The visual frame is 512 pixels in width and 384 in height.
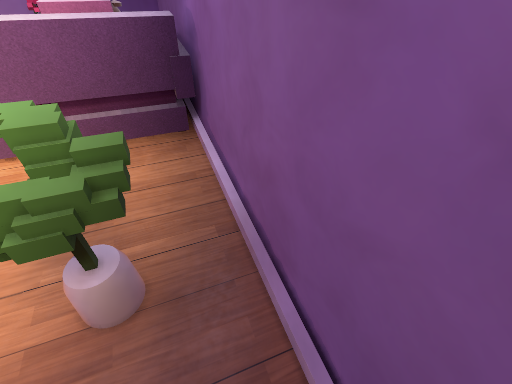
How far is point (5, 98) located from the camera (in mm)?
2372

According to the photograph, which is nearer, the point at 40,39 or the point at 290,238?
the point at 290,238

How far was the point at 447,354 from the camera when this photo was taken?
0.659m

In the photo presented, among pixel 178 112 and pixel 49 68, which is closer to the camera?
pixel 49 68

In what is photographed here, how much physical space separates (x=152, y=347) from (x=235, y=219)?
1048mm

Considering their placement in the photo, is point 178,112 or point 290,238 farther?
point 178,112

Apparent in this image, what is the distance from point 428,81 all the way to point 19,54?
3.035 m

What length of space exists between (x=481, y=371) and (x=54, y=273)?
2226 millimetres

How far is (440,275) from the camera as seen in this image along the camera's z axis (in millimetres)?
627

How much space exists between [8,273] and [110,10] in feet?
7.998

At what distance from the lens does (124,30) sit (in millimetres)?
2380

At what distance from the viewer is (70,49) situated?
7.625 ft

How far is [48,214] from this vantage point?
901mm

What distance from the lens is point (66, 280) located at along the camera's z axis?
136.4 cm

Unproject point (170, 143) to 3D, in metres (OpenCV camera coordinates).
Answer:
(-0.994, -0.564, 3.063)

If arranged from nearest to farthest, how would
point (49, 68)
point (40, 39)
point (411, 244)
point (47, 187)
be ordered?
point (411, 244)
point (47, 187)
point (40, 39)
point (49, 68)

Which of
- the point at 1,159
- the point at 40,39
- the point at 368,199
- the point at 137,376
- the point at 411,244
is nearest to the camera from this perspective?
the point at 411,244

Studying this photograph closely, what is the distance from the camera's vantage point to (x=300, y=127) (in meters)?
1.086

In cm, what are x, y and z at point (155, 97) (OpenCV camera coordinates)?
(-112.9, -106.2, 295.9)

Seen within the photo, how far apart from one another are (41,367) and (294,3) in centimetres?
207.5

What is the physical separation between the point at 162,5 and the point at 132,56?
113.39 inches

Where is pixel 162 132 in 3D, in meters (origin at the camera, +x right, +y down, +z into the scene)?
(-1.104, -0.702, 3.109)

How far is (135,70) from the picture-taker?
2.608 m
